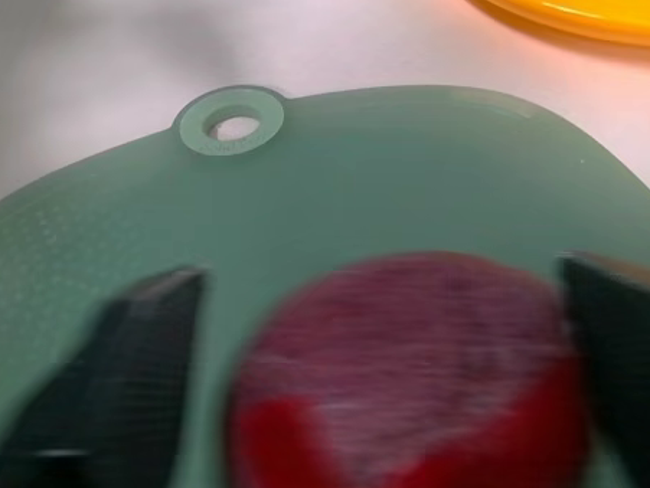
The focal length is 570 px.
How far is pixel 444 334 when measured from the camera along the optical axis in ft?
0.262

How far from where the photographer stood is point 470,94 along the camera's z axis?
18.4 cm

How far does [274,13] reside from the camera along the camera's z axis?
0.227 metres

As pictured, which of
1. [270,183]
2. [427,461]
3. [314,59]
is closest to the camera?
[427,461]

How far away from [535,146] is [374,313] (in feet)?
0.351

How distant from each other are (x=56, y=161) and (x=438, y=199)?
0.122 metres

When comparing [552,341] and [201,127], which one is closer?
[552,341]

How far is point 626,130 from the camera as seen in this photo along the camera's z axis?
170 millimetres

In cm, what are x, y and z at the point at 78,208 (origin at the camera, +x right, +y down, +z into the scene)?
(-7.3, -1.1, 16.8)

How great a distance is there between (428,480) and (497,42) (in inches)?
6.97

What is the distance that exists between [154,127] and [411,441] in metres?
0.152

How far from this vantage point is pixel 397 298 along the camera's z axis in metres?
0.085

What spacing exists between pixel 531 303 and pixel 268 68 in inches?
5.81

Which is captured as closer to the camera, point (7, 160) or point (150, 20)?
point (7, 160)

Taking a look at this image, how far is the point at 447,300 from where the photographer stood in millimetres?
85

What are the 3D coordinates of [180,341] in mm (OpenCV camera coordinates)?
(-21, 14, 84)

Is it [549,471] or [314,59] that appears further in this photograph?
[314,59]

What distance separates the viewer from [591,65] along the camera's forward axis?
19.0cm

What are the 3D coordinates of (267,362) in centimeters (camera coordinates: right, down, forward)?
(-0.8, 1.6, 8.0)

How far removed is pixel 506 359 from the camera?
78 mm

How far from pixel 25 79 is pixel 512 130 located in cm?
17.9

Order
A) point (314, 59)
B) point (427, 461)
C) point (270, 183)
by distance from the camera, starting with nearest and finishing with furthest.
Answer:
1. point (427, 461)
2. point (270, 183)
3. point (314, 59)

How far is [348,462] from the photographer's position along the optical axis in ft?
0.221
